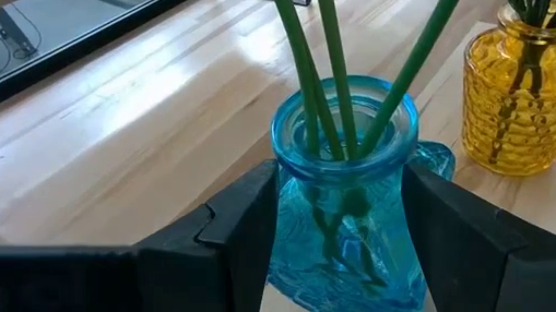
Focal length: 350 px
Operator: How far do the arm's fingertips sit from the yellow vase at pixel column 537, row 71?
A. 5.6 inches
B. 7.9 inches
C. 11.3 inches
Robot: A
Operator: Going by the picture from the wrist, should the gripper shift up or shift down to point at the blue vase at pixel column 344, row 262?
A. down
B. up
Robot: A
